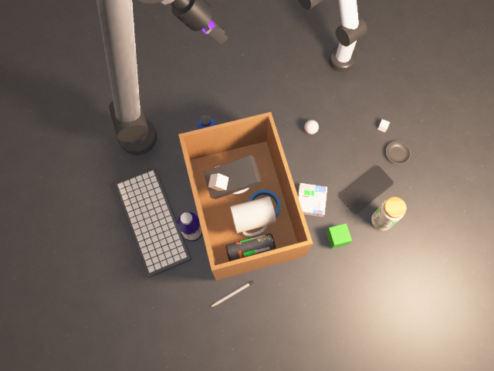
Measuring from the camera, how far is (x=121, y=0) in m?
0.90

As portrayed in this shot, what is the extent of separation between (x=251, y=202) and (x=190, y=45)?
0.61m

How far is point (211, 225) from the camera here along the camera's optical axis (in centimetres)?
137.7

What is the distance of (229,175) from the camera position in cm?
130.0

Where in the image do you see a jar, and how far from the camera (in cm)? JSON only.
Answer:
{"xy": [388, 213], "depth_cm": 124.6}

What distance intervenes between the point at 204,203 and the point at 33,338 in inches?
23.10

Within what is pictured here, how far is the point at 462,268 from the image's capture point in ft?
4.39

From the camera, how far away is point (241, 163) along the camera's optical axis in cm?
129.4

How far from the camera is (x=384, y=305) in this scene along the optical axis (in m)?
1.30

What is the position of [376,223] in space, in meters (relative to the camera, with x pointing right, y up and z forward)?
(0.365, -0.108, 1.347)

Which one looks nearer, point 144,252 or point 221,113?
point 144,252

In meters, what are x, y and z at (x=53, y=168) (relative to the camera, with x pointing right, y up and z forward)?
(-0.584, 0.050, 1.439)

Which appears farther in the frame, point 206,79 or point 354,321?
point 206,79

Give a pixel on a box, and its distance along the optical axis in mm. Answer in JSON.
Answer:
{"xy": [312, 199], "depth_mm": 1378}

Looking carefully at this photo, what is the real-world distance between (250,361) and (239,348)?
44 millimetres

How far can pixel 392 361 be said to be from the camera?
125.8 centimetres

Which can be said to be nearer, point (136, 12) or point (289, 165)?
point (289, 165)

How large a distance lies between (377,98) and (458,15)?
441 millimetres

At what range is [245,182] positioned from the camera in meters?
1.28
